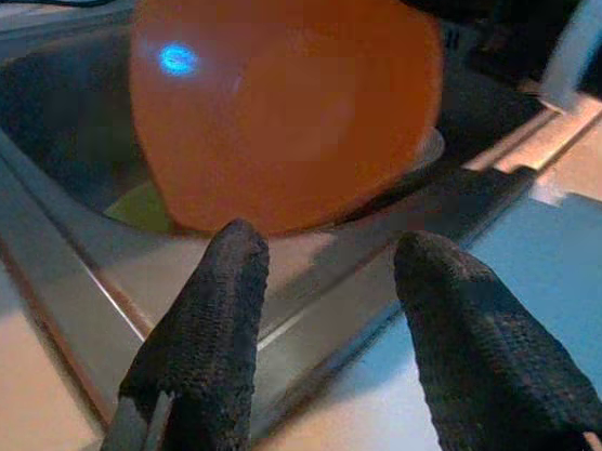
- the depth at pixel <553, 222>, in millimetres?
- About 205 millimetres
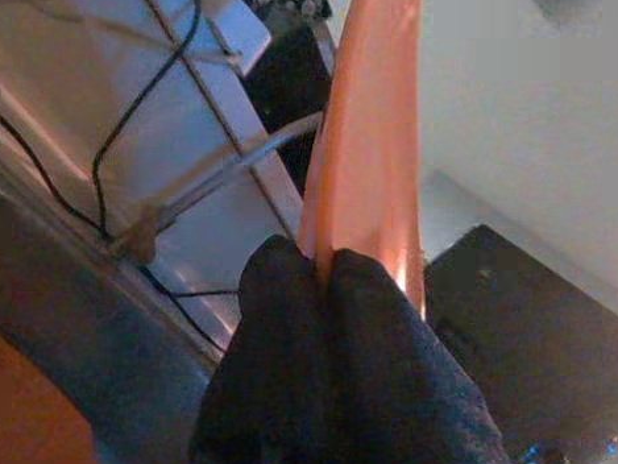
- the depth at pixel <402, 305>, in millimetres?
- About 77 millimetres
